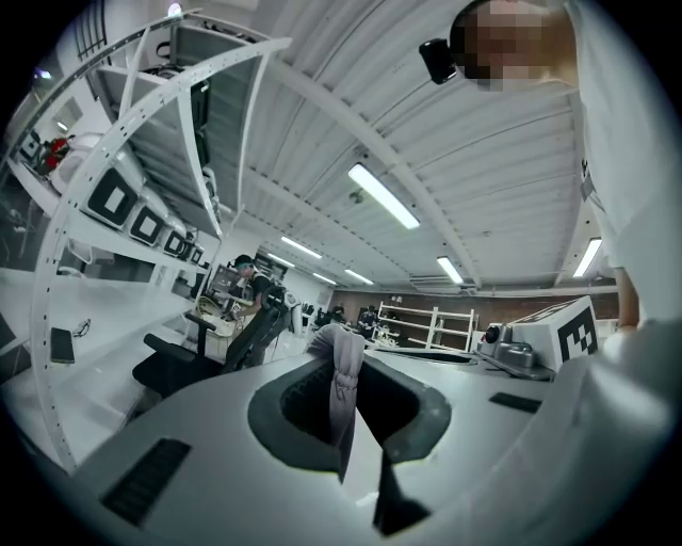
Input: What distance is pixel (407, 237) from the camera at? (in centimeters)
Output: About 303.3 centimeters.
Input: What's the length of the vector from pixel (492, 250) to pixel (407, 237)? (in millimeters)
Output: About 1658 millimeters.
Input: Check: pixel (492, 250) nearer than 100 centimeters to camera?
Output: Nope
